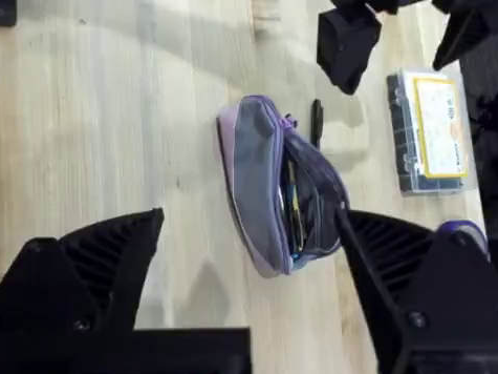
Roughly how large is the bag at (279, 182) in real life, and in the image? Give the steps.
True span ≈ 21.4 cm
Edges: (241, 100), (315, 259)
Apparent span = √((315 - 241)² + (259 - 100)²) = 175 px
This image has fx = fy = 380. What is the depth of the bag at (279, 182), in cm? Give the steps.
Depth = focal length × true span / apparent span = 380 × 21.4 / 175 = 46.5 cm
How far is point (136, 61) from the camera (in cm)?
46.7
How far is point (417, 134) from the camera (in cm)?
57.7
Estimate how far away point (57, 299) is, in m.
0.114
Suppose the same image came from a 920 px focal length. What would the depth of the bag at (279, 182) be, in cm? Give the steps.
Depth = focal length × true span / apparent span = 920 × 21.4 / 175 = 112.5 cm
